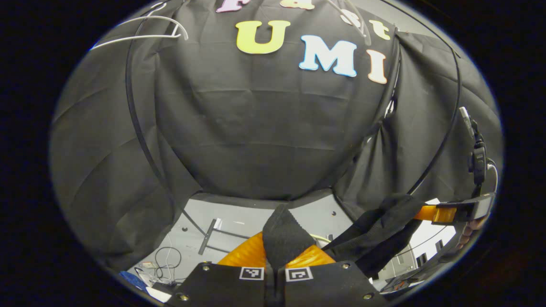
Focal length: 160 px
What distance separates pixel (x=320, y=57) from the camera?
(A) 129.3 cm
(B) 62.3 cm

(B)

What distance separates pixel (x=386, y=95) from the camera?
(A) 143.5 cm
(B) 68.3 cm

(B)

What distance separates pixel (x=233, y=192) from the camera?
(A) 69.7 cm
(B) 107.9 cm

(B)

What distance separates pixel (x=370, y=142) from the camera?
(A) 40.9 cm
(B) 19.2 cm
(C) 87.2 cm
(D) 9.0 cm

(C)

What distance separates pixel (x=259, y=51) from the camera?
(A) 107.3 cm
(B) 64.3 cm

(B)

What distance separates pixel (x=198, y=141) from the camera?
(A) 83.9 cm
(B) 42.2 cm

(A)

